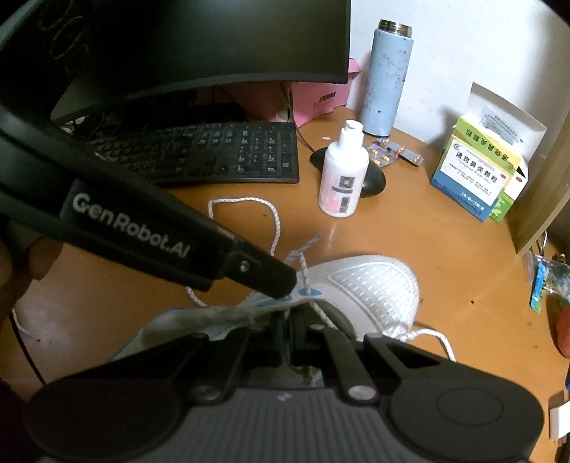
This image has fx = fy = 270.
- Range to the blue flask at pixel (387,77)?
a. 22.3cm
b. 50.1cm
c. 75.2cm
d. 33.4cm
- d
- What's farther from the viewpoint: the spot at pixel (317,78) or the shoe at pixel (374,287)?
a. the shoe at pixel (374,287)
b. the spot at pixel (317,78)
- b
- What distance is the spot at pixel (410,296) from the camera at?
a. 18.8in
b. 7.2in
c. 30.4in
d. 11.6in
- b
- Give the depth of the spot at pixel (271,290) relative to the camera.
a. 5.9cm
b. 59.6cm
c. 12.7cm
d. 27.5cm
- c
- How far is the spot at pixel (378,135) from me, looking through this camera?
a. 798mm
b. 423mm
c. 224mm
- b
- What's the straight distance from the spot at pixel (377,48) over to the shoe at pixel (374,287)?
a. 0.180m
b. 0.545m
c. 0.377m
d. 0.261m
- c
